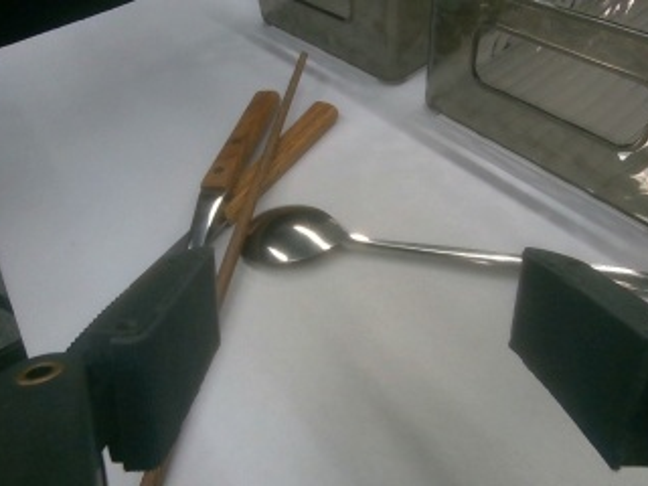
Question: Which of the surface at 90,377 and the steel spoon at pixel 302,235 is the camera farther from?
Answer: steel spoon at pixel 302,235

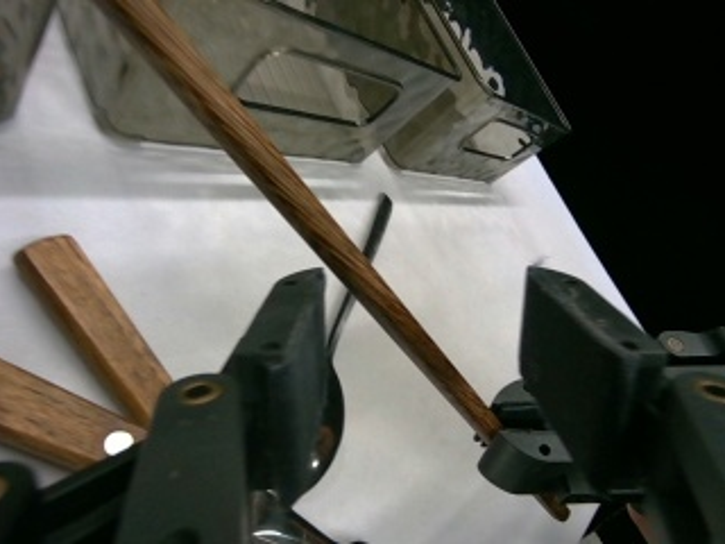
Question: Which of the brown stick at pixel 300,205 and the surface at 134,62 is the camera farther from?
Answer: surface at 134,62

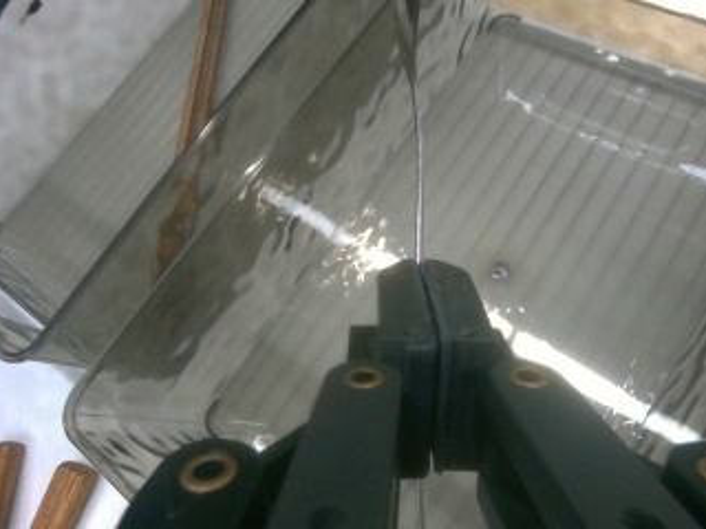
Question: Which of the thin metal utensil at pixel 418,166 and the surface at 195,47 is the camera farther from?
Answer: surface at 195,47

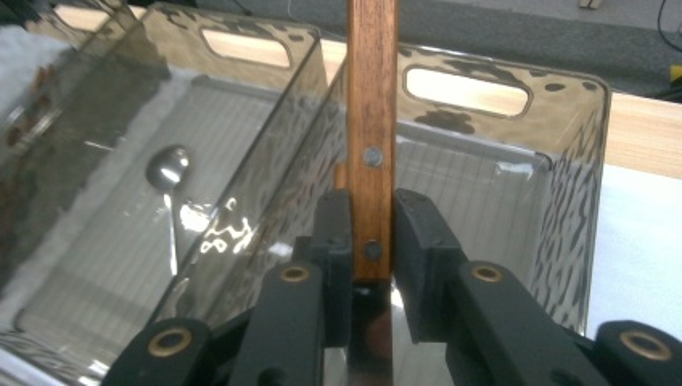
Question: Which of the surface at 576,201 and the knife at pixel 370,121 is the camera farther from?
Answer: surface at 576,201

